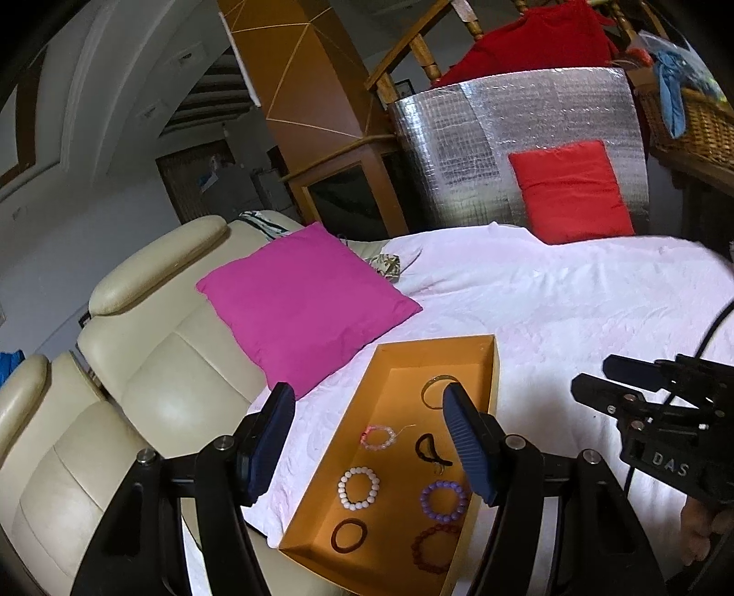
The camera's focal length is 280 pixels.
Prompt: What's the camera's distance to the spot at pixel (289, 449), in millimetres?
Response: Measured from the camera, the spot at pixel (289, 449) is 436mm away.

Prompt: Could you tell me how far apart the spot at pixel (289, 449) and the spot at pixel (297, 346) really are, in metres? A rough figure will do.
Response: The 3D distance between the spot at pixel (289, 449) and the spot at pixel (297, 346) comes to 0.20m.

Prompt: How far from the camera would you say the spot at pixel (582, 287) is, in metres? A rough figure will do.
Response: The depth of the spot at pixel (582, 287) is 0.46m.

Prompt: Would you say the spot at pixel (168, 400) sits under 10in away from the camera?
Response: no

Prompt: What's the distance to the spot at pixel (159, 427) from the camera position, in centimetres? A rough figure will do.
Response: The distance from the camera to the spot at pixel (159, 427) is 45cm.

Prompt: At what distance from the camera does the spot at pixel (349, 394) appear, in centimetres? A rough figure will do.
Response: Relative to the camera, the spot at pixel (349, 394) sits at a depth of 50cm.

